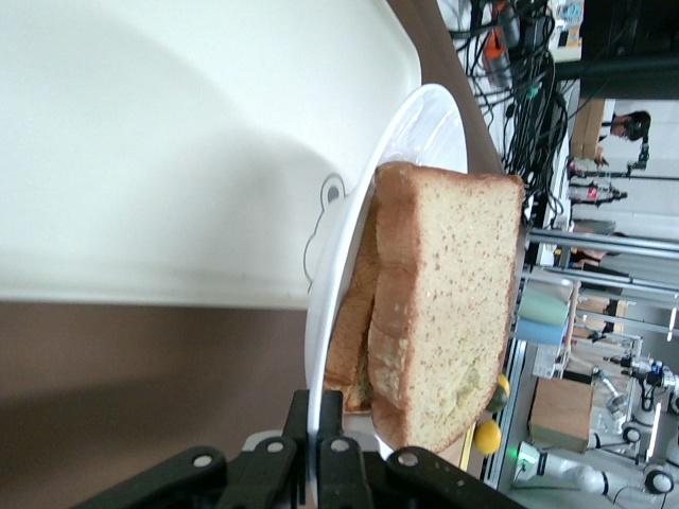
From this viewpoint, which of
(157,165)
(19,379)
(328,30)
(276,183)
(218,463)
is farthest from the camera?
(328,30)

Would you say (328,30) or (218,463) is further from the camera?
(328,30)

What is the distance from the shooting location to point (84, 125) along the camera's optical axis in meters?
0.17

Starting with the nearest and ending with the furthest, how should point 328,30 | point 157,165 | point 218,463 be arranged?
point 218,463 < point 157,165 < point 328,30

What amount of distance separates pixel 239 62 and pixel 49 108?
0.358ft

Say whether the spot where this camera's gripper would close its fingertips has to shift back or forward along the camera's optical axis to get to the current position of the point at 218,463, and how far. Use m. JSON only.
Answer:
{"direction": "back", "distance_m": 0.054}

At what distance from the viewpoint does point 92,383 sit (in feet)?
0.65

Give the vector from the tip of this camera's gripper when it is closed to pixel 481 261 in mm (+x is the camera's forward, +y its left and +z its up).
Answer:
(32, -76, 61)

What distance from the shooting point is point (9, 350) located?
0.545 feet

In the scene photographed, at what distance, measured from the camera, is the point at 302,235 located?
1.042 ft

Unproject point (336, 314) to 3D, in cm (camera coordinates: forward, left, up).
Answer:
(18.1, 0.3, -2.4)

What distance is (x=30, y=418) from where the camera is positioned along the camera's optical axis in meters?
0.18

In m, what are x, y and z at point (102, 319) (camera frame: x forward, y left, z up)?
(0.197, 0.116, -0.029)

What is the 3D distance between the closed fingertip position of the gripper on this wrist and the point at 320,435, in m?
0.04

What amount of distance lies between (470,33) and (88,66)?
508 millimetres

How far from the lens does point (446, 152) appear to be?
0.23 m

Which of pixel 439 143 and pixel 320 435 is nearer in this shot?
pixel 320 435

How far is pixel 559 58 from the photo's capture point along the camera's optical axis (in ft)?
2.83

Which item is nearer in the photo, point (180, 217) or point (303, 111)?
point (180, 217)

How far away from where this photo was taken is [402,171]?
153mm

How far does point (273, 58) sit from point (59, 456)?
24.7 centimetres

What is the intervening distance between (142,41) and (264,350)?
206 millimetres

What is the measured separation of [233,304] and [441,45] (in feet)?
1.35

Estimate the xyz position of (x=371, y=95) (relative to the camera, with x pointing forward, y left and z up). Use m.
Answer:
(0.372, -0.026, 0.148)

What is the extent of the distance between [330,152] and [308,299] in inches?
4.75

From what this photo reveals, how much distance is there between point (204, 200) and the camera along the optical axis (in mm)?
234

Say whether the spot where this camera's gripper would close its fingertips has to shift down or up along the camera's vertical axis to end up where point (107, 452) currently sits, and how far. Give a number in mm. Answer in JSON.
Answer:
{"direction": "down", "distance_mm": 37}
